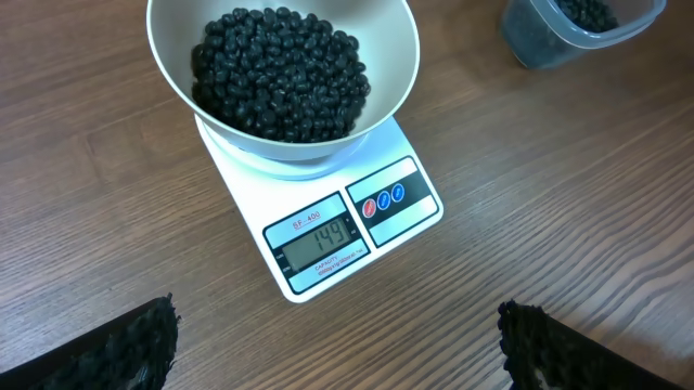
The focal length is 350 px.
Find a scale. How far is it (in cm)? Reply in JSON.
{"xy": [336, 207], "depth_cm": 27.6}
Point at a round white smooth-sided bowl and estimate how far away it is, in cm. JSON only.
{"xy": [376, 21], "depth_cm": 26.9}
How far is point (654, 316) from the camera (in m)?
0.341
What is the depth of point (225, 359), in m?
0.248
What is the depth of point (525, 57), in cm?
38.3
